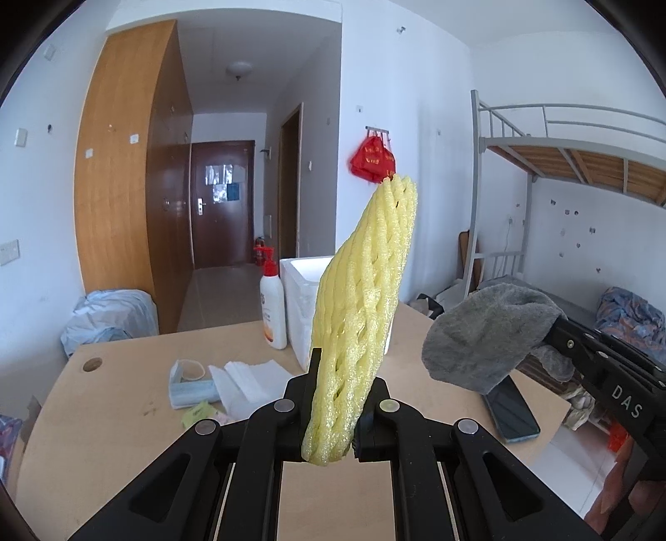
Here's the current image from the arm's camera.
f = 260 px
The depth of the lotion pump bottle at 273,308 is 0.46 m.
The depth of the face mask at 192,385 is 0.31 m.
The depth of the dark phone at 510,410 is 0.30 m.
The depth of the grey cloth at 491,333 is 0.14 m.
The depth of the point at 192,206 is 3.31 m.
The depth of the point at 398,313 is 0.66 m.
